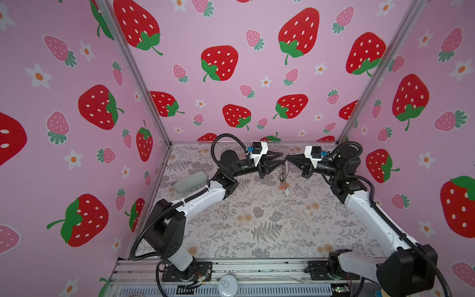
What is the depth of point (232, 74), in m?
0.927
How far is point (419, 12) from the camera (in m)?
0.705
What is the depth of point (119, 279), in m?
0.744
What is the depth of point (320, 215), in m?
0.916
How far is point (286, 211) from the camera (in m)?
0.926
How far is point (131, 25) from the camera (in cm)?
75.2
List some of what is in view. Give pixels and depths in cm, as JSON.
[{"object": "white round knob", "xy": [228, 285], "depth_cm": 67.7}, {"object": "aluminium front rail", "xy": [128, 271], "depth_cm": 76.9}]
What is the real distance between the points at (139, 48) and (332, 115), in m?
1.085
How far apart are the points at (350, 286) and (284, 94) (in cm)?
94.1
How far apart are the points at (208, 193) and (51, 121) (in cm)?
49.5
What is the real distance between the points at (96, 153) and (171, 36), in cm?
58.1
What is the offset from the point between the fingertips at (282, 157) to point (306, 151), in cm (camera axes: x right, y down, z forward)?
5.4, -1.8, -9.1
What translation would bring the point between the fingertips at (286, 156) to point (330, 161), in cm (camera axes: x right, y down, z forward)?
14.2, 1.9, -5.0
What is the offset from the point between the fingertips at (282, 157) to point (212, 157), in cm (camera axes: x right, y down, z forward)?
-24.0, 0.0, -9.5
